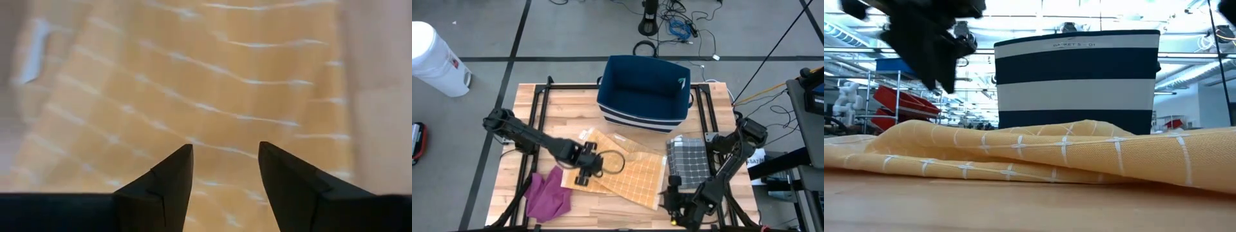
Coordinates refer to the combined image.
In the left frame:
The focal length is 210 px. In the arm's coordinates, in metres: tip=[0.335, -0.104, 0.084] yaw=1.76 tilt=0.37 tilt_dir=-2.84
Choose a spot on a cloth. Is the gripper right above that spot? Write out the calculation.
Cloth: at (258, 83)
Spot straight below the gripper: (223, 140)
Offset right in the picture ≈ 0.032 m
Offset up in the picture ≈ 0.052 m
Picture right, in the arm's axes = (cos(yaw), sin(yaw)) = (cos(1.76), sin(1.76)) = (-0.188, 0.982)
Picture up, in the arm's axes = (-sin(yaw), cos(yaw)) = (-0.982, -0.188)
Move = offset right × picture right + offset up × picture up = 0.032 × (-0.188, 0.982) + 0.052 × (-0.982, -0.188) = (-0.057, 0.022) m
Target = tip + move = (0.335, -0.104) + (-0.057, 0.022) = (0.278, -0.082) m
Distance to move = √((-0.057)² + 0.022²) = 0.061 m
Lined up (within 0.02 m)? 0.061 ≥ 0.02, so no
